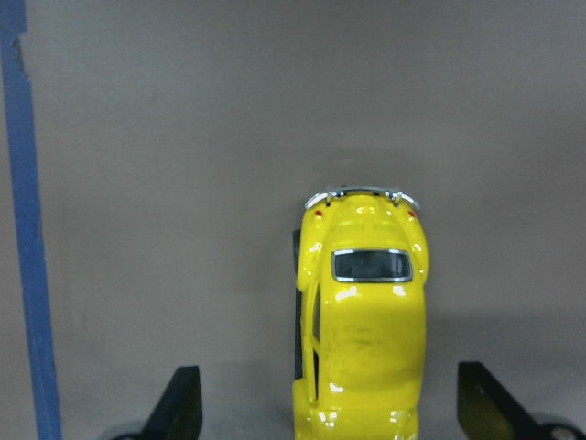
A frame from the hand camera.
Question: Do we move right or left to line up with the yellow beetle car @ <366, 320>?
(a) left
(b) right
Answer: b

